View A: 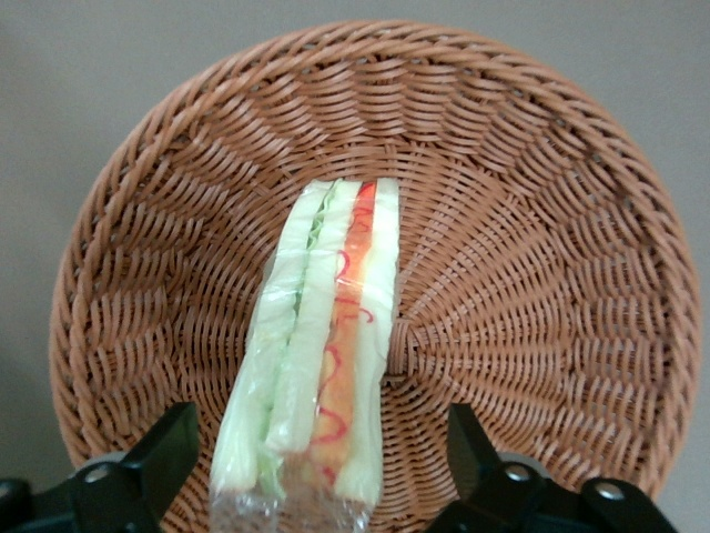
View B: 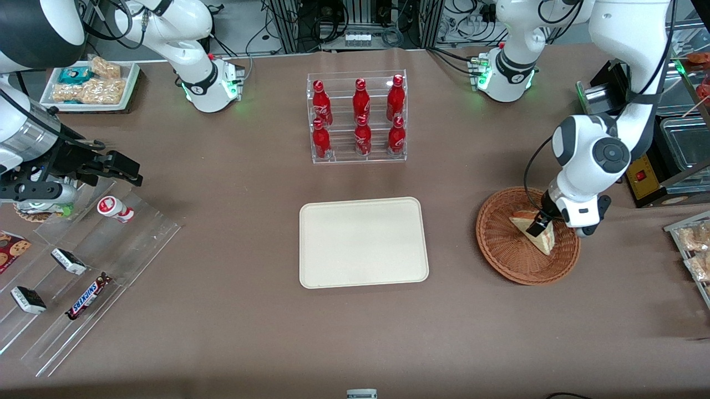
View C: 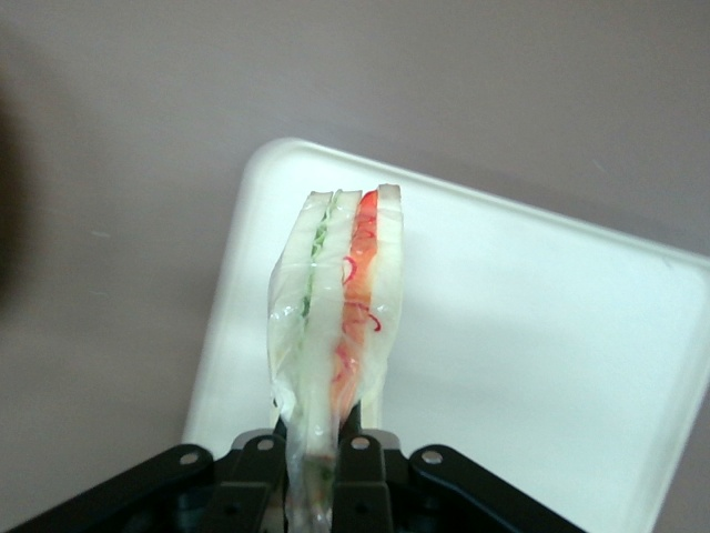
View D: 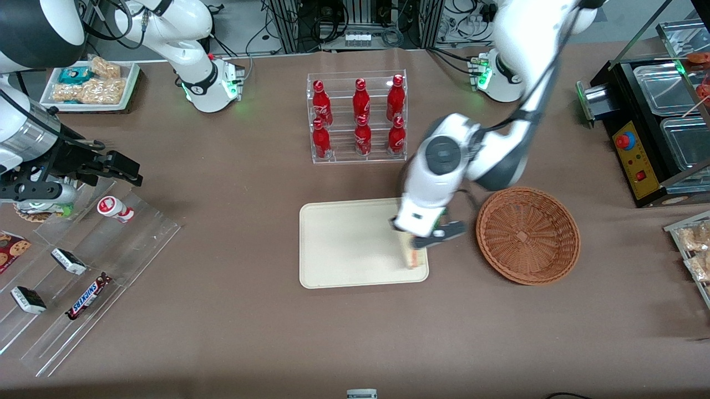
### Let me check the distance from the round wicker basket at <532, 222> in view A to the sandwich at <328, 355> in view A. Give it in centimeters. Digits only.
14.7

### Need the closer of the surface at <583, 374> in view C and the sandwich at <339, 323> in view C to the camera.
sandwich at <339, 323> in view C

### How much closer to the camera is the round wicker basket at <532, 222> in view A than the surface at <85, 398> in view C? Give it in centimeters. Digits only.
8.8

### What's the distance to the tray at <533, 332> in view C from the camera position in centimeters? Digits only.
32.9

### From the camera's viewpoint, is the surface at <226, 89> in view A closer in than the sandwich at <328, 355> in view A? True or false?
false

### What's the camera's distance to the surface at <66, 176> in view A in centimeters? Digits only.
23.2

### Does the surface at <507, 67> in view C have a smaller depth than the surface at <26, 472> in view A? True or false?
false

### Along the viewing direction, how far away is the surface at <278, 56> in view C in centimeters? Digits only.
29.6

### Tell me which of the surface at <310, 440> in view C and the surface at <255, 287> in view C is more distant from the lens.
surface at <255, 287> in view C

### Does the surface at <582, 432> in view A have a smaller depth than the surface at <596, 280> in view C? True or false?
true

